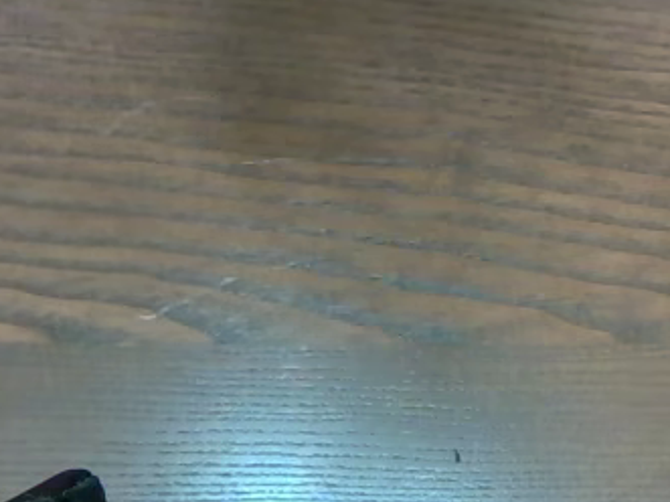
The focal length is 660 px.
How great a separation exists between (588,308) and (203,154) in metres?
0.16

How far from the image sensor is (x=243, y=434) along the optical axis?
259mm

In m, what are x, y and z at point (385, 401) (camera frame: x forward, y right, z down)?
(0.258, 0.021, 0.060)

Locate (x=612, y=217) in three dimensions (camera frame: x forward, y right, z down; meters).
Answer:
(0.256, 0.113, -0.014)

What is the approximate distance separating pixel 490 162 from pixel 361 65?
0.207ft

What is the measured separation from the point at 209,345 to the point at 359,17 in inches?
5.45

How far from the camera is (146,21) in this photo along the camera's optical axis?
0.26m

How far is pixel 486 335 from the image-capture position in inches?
10.14

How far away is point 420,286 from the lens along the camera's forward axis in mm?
257

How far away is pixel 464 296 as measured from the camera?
0.844 feet

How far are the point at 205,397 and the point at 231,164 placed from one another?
0.09m

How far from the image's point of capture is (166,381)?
259mm

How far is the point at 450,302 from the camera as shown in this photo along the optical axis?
0.844 ft

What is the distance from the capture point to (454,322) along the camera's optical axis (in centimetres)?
25.7

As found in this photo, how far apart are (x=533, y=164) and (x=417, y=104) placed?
0.05m

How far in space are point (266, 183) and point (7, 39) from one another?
10.6cm

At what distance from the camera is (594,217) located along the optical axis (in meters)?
0.26

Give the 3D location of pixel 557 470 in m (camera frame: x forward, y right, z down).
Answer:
(0.258, 0.091, 0.090)
